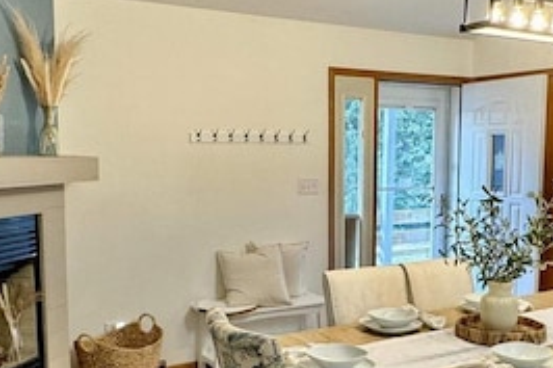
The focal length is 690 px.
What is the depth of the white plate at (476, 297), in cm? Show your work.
Edge pixels: (461, 302), (532, 305)
Physical span ≈ 32.2 cm
Apparent span = √((532 - 461)² + (305 - 302)²) = 71 px
Distance = focal length · physical span / apparent span = 690 · 32.2 / 71 = 312.9 cm
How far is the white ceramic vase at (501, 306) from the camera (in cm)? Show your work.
Edge pixels: (499, 281), (499, 331)
Physical span ≈ 19.2 cm
Apparent span = 331 - 281 = 50 px
Distance = focal length · physical span / apparent span = 690 · 19.2 / 50 = 265.0 cm
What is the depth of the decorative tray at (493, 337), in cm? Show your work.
Edge pixels: (454, 328), (546, 333)
Physical span ≈ 36.1 cm
Apparent span = √((546 - 454)² + (333 - 328)²) = 92 px
Distance = focal length · physical span / apparent span = 690 · 36.1 / 92 = 270.8 cm
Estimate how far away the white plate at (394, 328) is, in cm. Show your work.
Edge pixels: (359, 324), (420, 328)
Physical span ≈ 24.8 cm
Apparent span = √((420 - 359)² + (328 - 324)²) = 61 px
Distance = focal length · physical span / apparent span = 690 · 24.8 / 61 = 280.5 cm
